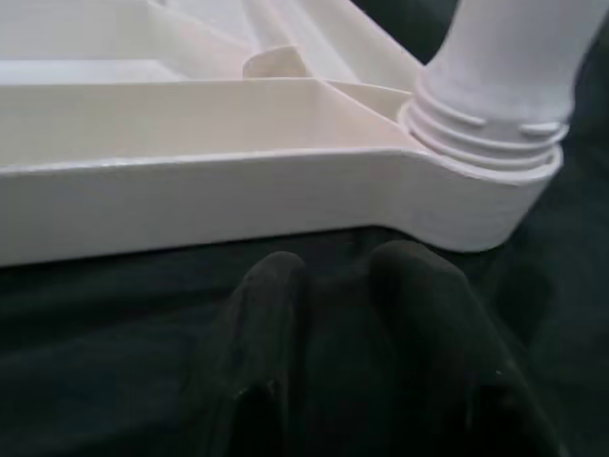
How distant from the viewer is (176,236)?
11.9 centimetres

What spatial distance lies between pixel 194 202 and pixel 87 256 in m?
0.037

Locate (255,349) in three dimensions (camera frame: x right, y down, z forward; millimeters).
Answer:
(-7, 18, 61)

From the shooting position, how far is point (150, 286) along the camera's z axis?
110 mm

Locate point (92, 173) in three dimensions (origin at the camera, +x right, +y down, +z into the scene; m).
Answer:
(-0.059, -0.015, 0.111)

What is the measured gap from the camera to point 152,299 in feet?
0.357

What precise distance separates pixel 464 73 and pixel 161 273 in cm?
10.2

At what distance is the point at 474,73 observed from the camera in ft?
0.363

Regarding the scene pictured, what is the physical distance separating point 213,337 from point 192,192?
0.057m

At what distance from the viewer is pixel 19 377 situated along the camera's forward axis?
93mm

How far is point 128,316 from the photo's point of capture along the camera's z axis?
0.105m

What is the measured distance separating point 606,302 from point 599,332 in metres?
0.016

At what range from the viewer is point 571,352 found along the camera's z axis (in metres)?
0.112

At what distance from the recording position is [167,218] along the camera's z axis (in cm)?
11.6

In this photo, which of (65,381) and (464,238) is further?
(464,238)

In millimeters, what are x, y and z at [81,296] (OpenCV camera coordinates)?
(-60, 18, 109)

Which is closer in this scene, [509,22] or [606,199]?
[509,22]

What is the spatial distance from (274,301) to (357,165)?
6.1cm

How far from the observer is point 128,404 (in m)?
0.095

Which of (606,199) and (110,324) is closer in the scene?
(110,324)
